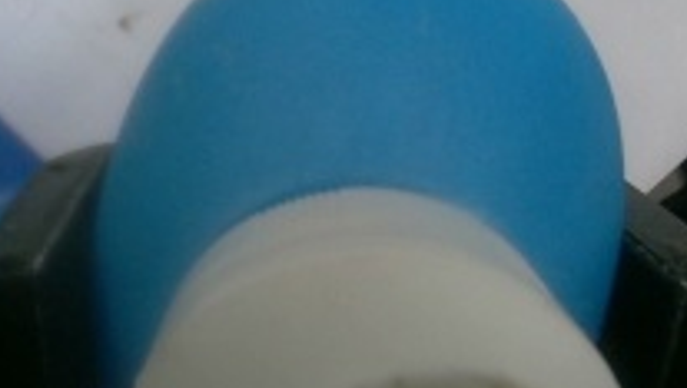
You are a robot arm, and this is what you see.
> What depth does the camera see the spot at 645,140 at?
Somewhere near 39.0 cm.
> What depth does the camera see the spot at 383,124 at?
Somewhere near 7.5 cm.
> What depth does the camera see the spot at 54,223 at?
Somewhere near 8.0 cm.
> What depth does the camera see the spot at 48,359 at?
Somewhere near 7.3 cm.
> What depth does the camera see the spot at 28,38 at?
Somewhere near 35.8 cm.
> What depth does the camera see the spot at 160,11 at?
Somewhere near 35.9 cm.
